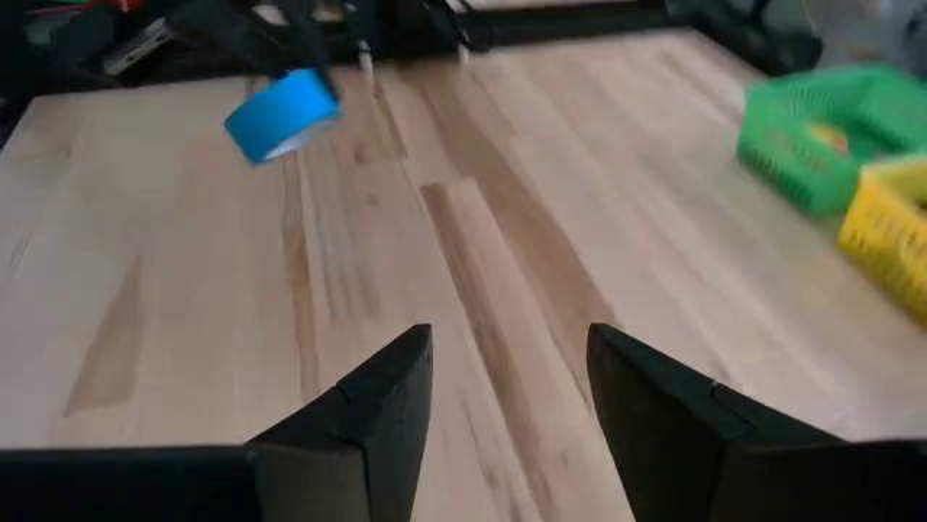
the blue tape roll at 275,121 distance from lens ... 25.1 cm.
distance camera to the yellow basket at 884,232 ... 29.7 cm.
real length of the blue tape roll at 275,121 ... 5.7 cm.
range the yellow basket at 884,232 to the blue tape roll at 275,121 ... 37.7 cm.
